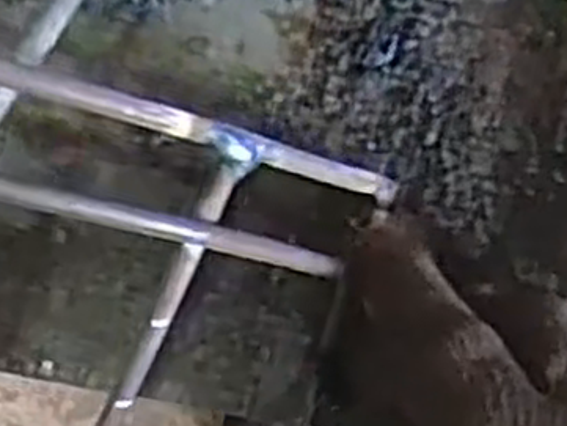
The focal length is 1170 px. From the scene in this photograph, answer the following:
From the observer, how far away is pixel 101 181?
33.8cm

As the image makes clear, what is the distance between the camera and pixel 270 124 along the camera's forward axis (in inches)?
13.15

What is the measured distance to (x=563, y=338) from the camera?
0.267 metres

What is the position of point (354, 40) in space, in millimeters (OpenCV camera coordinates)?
(20, -48, 331)

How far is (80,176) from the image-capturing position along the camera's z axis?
33.8 cm

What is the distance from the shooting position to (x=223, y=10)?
0.340 m

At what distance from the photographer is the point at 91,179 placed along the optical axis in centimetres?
33.8

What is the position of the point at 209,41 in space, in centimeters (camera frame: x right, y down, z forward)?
(-2.0, -4.8, 33.8)

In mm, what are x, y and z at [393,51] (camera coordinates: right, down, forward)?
(31, -45, 329)

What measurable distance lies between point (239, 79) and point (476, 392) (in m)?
0.126

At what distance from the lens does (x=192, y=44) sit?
0.339 m

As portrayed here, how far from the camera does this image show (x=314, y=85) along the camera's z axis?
0.332m

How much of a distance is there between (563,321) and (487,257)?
5.1cm

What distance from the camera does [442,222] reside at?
321 millimetres

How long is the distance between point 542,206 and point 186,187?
10.0cm

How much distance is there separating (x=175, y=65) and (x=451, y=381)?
0.135 m
